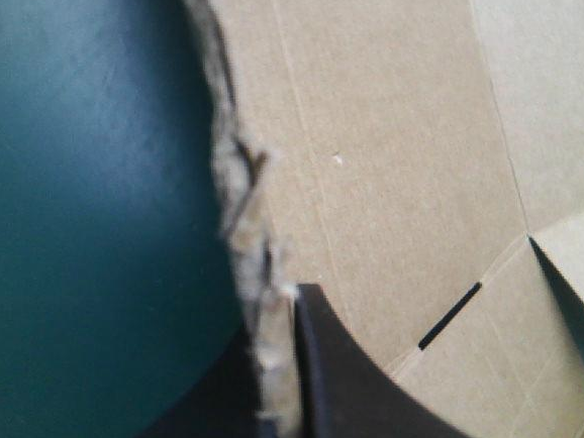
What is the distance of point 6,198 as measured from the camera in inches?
8.93

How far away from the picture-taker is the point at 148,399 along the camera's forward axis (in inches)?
9.46

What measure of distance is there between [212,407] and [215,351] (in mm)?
182

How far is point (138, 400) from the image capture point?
23.9 cm

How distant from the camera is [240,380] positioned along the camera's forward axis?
79 mm

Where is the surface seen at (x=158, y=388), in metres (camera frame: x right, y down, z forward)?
(-0.063, 0.080, 0.241)

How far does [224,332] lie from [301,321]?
15.8cm

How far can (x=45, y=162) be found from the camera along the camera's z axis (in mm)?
229

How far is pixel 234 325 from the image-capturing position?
25.0 centimetres

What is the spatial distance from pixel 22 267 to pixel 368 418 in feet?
0.681

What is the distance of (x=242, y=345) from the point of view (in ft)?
0.294

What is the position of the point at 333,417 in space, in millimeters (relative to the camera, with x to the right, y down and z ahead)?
(6, 26, 68)

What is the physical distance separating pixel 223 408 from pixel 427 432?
0.027m

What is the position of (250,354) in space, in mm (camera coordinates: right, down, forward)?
(-7, 23, 86)

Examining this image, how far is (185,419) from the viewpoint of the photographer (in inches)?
2.69

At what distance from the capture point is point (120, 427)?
0.238 m

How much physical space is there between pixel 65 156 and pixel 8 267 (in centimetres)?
5.5

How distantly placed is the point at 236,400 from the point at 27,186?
0.644 feet
